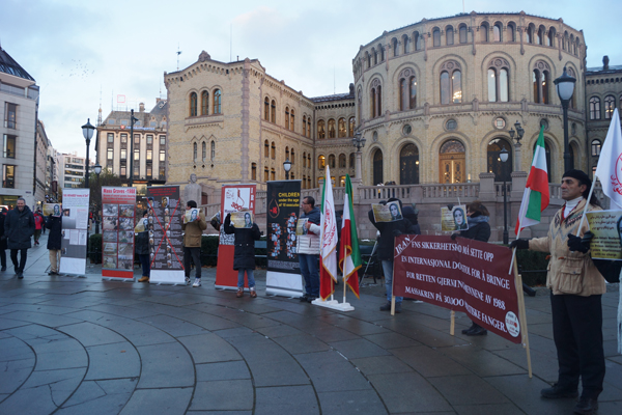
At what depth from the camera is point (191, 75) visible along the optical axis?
3916cm

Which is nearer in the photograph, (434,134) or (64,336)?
(64,336)

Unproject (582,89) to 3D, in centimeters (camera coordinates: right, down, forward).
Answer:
(2317, -1006, 3622)

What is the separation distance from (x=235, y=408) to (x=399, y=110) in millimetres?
33805

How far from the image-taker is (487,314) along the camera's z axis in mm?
5043

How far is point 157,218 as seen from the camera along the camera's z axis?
10.7 meters

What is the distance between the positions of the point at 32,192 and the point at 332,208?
162ft

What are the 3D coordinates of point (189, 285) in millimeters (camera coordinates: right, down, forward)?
(-3008, 1933, 10461)

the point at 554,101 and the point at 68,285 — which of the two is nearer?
the point at 68,285

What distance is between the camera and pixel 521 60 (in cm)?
3238

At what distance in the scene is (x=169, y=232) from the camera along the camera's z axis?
10.6 m

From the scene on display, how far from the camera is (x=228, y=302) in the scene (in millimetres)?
8250

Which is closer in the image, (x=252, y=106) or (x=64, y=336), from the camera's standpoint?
(x=64, y=336)

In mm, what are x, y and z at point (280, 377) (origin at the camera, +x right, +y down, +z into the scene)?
(-313, 1733, 4332)

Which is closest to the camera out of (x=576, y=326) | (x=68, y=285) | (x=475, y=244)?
(x=576, y=326)

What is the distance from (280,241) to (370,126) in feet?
97.4

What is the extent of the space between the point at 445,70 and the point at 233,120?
18.1 meters

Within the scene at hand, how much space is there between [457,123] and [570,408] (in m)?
31.4

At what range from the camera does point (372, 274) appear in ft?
37.9

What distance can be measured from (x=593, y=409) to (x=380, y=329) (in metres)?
3.05

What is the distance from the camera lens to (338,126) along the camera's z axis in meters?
47.5

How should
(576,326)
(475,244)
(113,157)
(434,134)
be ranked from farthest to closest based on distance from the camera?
(113,157)
(434,134)
(475,244)
(576,326)

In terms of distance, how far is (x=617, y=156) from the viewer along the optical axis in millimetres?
3637
